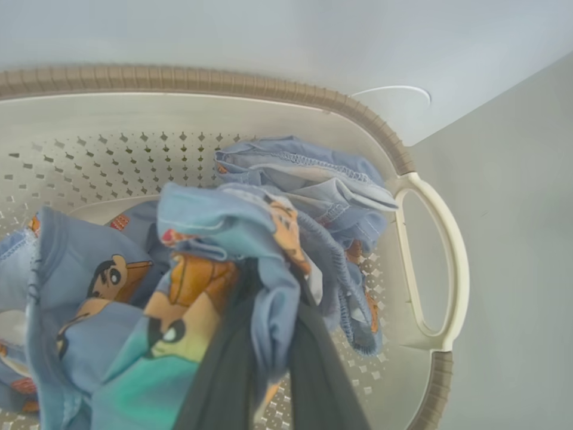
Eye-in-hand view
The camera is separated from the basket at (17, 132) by 16.1 centimetres.
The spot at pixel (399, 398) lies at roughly 18.7 centimetres from the camera.
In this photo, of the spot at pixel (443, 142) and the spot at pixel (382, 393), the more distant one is the spot at pixel (443, 142).
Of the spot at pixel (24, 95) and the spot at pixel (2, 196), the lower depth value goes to the spot at pixel (24, 95).
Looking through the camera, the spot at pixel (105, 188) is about 23.1 centimetres away.
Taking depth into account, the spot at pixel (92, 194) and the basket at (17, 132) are 8.0 centimetres apart.
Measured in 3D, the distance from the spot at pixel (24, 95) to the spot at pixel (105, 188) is 9.7 centimetres.
